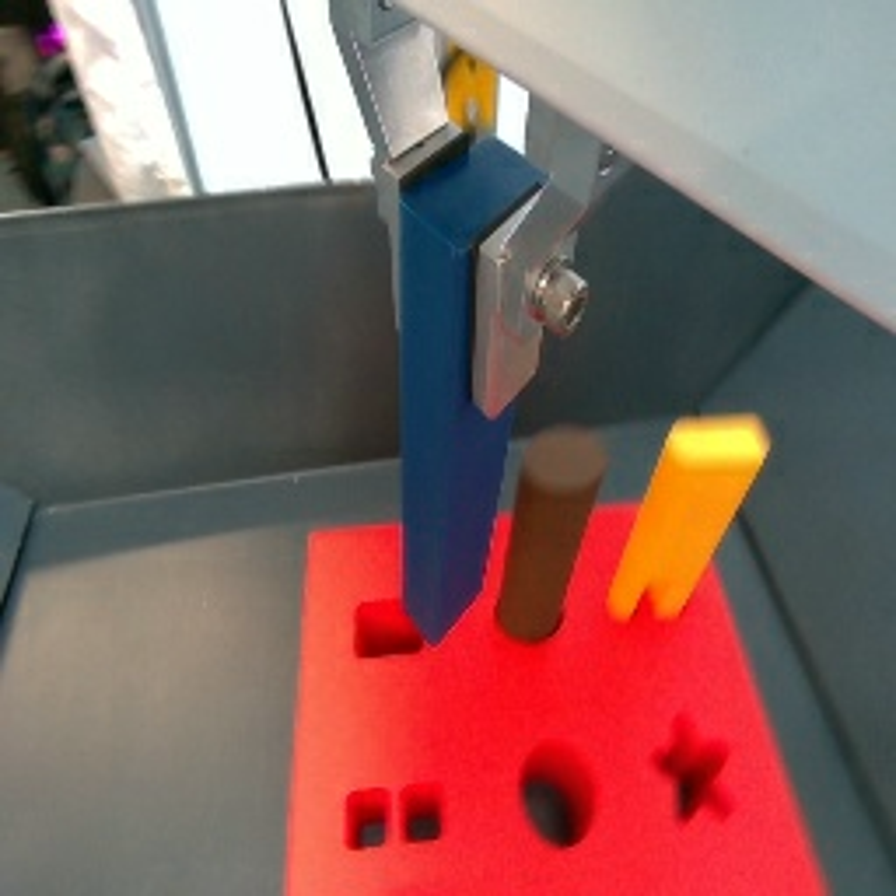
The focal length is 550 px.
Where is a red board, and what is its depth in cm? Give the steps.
Pixel: (656, 743)
Endpoints: (299, 701), (757, 701)
Span in pixels = 757 - 299 = 458 px
Actual span ~ 23.0 cm
Depth = focal length * actual span / span in pixels = 550 * 23.0 / 458 = 27.6 cm
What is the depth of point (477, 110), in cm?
36.0
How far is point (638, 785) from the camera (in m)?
0.25
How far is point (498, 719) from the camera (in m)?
0.27
